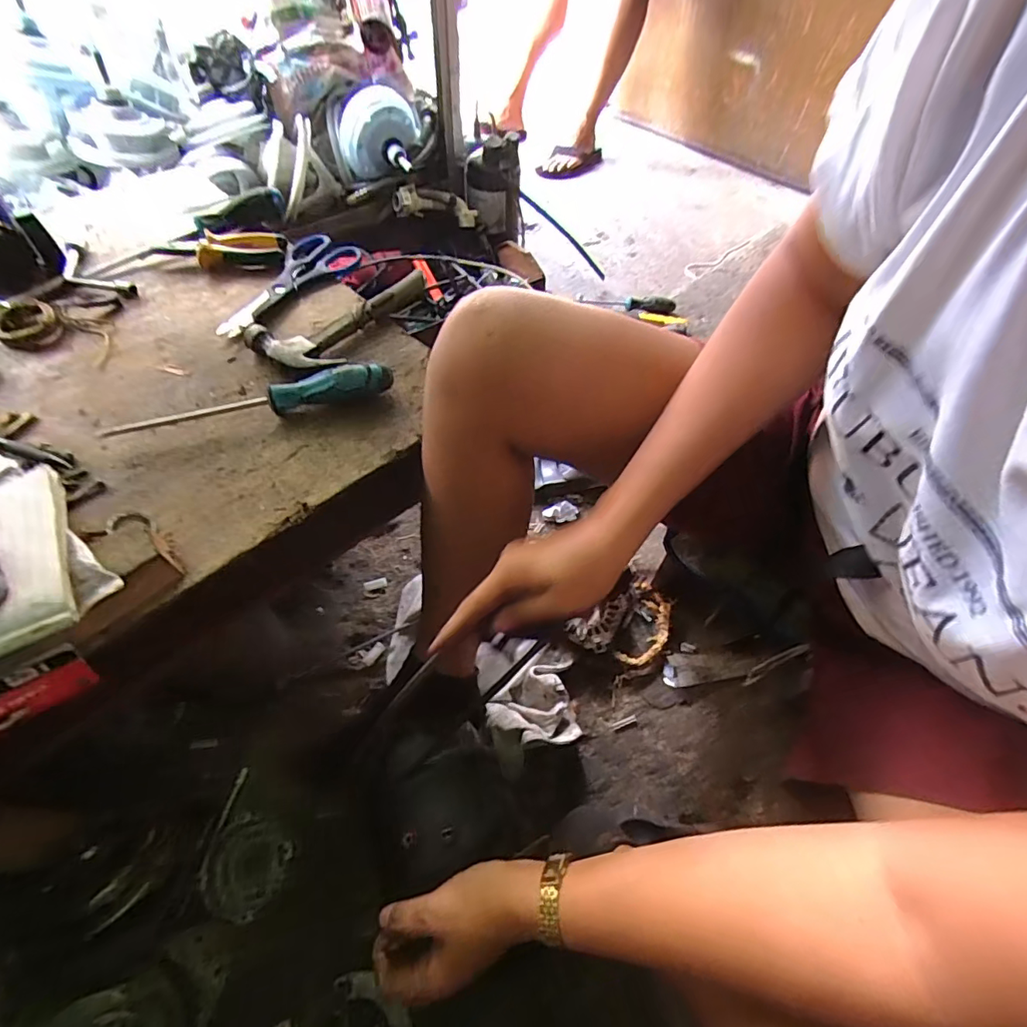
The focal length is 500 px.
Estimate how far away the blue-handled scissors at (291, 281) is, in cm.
57.2
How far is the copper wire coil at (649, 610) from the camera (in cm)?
70.0
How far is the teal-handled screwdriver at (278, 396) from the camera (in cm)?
45.6
